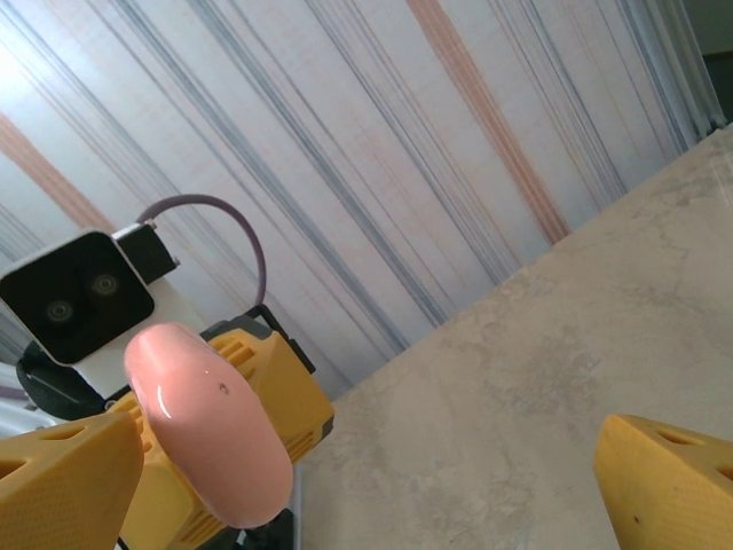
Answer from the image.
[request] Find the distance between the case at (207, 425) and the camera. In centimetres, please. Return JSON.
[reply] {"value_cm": 9.0}
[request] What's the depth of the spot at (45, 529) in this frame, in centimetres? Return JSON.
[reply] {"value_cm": 6.9}
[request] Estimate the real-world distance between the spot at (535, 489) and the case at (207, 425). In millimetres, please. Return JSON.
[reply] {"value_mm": 357}
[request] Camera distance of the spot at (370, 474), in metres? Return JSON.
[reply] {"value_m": 0.498}
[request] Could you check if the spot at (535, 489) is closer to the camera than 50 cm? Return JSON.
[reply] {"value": true}
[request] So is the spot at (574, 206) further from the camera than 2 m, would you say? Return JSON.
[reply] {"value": false}
